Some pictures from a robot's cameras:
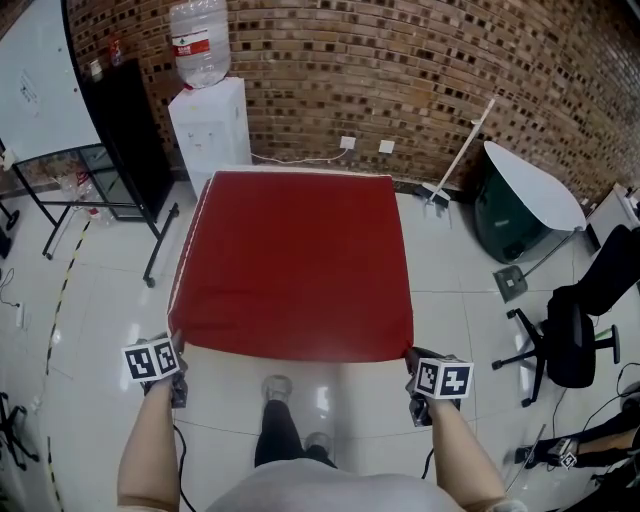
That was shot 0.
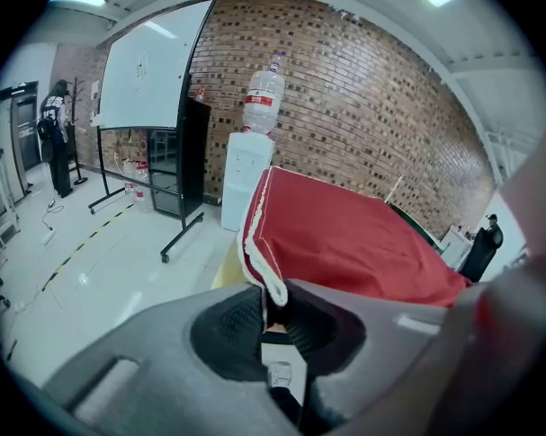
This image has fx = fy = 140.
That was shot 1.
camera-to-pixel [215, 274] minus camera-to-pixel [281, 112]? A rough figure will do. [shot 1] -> -154 mm
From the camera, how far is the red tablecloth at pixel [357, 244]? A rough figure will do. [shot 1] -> 224 mm
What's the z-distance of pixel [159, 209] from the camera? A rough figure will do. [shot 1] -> 1159 mm
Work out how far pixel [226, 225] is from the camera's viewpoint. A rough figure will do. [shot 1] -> 1231 mm
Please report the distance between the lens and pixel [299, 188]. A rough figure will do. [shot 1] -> 406 mm
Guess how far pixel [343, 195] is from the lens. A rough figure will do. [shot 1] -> 483 mm
